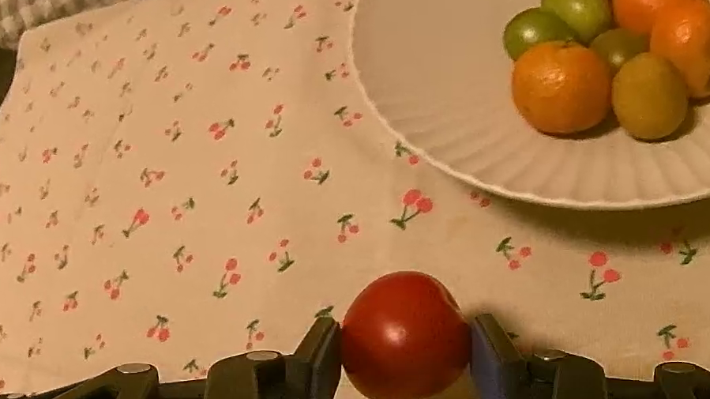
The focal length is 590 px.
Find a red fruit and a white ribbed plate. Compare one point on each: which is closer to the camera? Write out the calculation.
Red fruit: pixel (407, 335), depth: about 13.3 cm
White ribbed plate: pixel (429, 61), depth: about 24.0 cm
Compare the depths: 13.3 < 24.0
Closer: red fruit
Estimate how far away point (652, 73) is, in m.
0.179
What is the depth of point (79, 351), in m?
0.247
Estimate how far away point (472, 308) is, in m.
0.202
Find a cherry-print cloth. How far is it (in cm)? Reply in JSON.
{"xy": [183, 182], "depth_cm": 28.7}
